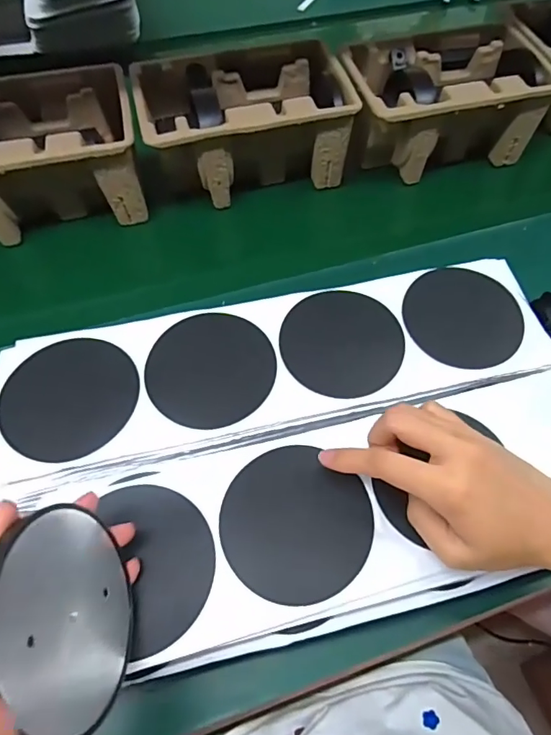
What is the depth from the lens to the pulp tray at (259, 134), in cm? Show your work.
Opposite edges: (134, 106), (361, 106)
Real size across the line of sight ≈ 26.3 cm
Size in the image = 361 - 134 = 227 px
Focal length ≈ 480 px
Distance from the camera = focal length × real size / size in the image = 480 × 26.3 / 227 = 55.6 cm
